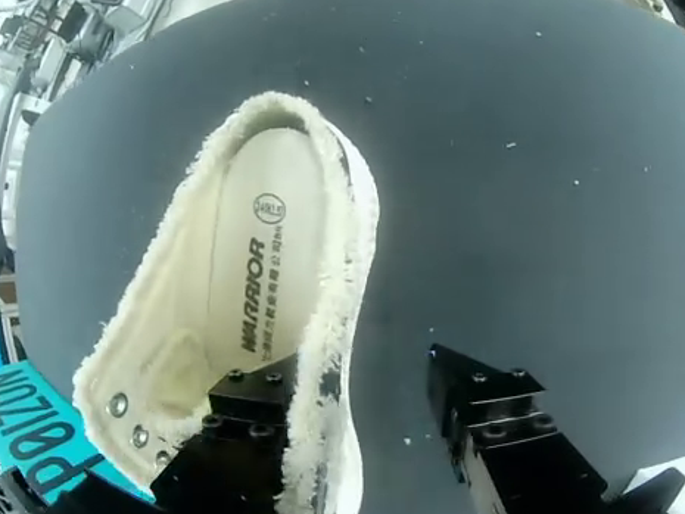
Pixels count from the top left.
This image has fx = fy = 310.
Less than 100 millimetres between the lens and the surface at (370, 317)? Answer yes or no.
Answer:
no
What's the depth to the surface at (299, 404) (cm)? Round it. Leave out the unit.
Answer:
7
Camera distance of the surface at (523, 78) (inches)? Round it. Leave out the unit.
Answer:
5
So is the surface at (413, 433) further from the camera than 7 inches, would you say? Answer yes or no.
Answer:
no
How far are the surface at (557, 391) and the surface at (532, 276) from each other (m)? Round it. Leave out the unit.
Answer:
0.07
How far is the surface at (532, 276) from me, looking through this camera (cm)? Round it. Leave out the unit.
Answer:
12
